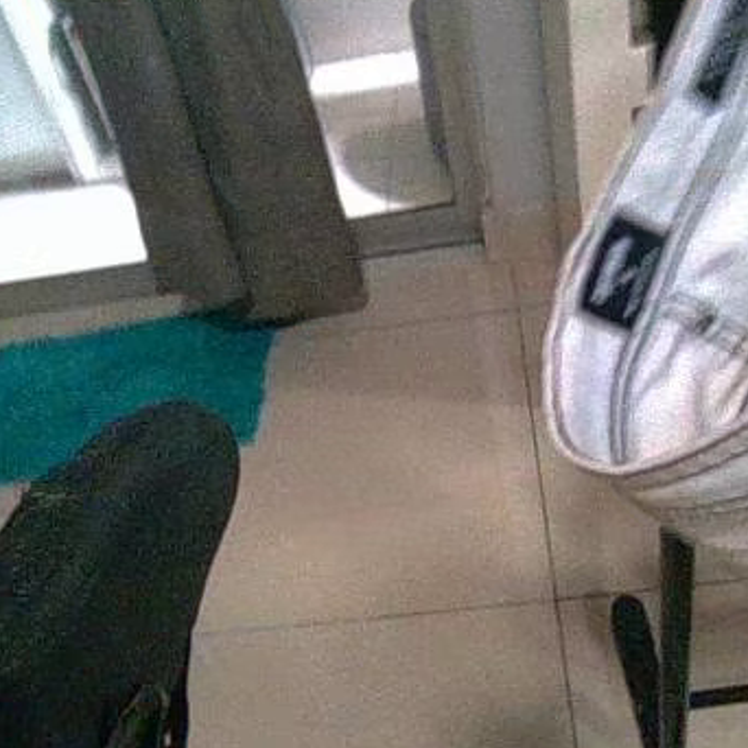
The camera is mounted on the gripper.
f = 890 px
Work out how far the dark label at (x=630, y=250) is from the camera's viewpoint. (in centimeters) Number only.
29.4

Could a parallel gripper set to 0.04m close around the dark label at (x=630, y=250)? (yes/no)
yes

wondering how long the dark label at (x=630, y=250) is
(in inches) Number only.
1.3

